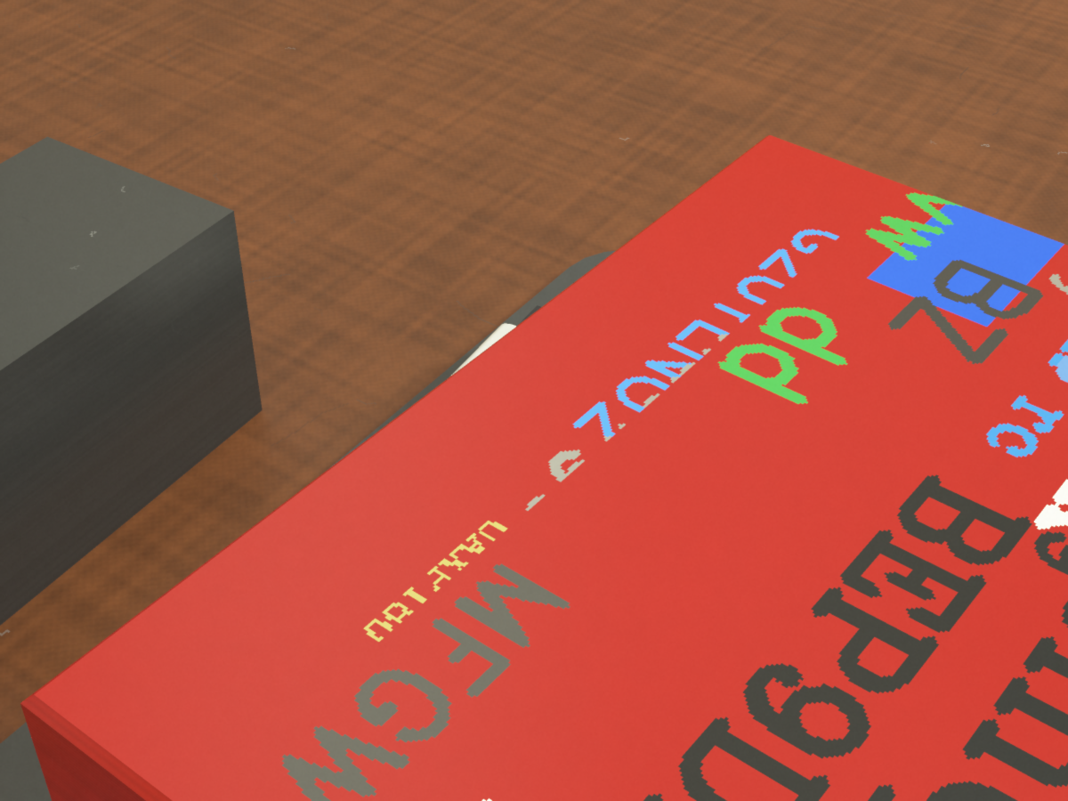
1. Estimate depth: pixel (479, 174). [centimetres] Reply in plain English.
About 33.4 cm.
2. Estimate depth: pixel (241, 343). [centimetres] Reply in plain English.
About 26.2 cm.
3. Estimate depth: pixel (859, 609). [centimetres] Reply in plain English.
About 11.9 cm.
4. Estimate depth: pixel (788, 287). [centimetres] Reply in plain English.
About 15.1 cm.
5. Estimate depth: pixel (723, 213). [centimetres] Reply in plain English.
About 16.1 cm.
